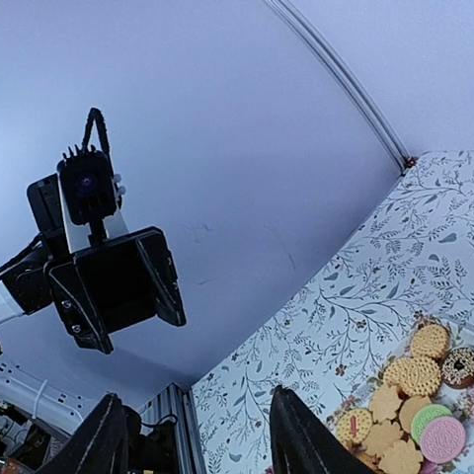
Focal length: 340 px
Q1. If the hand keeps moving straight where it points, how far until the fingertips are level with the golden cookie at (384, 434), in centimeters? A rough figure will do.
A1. 9

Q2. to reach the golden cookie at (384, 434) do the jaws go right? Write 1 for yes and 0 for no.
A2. 1

